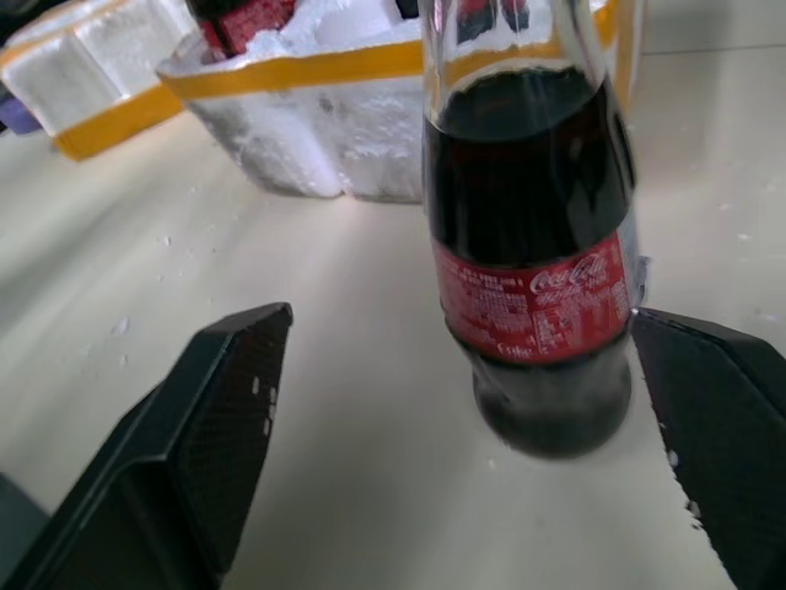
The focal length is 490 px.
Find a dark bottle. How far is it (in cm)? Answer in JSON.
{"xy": [528, 165], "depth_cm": 9.9}
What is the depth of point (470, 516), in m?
0.17
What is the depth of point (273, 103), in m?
0.26
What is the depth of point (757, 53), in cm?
26.9
